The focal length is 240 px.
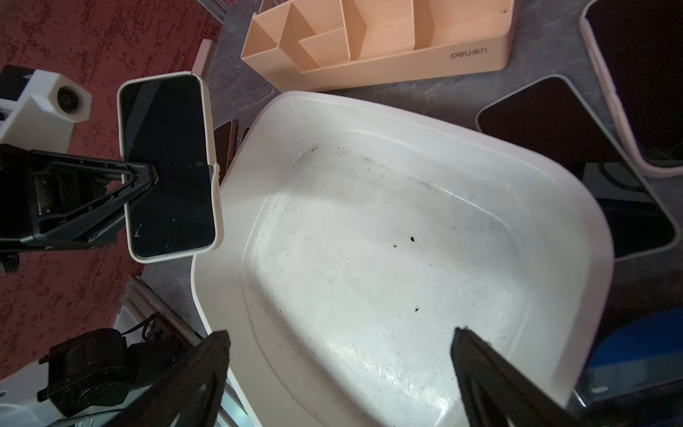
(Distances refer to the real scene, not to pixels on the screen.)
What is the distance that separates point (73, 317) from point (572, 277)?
34.16 inches

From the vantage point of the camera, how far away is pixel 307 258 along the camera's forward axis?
1.040 feet

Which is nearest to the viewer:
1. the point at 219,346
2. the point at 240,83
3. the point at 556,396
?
the point at 219,346

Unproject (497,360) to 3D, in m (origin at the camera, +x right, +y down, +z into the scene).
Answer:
(0.049, 0.043, 0.073)

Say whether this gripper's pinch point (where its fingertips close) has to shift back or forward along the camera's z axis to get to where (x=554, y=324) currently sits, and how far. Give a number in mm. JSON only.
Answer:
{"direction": "forward", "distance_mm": 48}

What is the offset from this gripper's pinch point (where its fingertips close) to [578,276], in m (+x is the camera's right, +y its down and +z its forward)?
(0.131, -0.016, 0.034)

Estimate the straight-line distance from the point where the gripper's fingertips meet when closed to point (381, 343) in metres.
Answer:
0.173

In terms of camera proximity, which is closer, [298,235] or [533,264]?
[533,264]

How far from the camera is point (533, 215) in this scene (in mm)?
179

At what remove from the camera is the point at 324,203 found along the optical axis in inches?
12.68

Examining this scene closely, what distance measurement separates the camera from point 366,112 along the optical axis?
223 mm

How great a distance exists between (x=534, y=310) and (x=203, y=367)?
21.4cm

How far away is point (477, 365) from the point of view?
7.8 cm

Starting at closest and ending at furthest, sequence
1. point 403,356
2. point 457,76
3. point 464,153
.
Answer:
point 464,153 < point 403,356 < point 457,76

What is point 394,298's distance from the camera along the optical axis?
0.810ft

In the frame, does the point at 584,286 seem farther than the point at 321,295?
No

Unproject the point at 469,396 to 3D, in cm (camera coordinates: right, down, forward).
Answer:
(4.6, 6.1, 8.4)

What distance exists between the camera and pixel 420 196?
25.5 cm

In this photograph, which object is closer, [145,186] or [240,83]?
[145,186]

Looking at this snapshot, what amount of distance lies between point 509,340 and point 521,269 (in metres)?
0.054

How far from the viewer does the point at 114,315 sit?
604 millimetres

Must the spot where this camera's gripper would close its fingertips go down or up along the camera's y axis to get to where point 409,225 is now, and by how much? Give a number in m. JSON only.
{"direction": "up", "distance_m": 0.034}

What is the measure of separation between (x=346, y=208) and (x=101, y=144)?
0.612 m

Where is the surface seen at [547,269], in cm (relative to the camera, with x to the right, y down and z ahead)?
(15.5, 4.2, 17.6)

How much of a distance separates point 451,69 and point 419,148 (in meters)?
0.099

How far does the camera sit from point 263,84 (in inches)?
18.59

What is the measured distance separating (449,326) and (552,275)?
0.088 meters
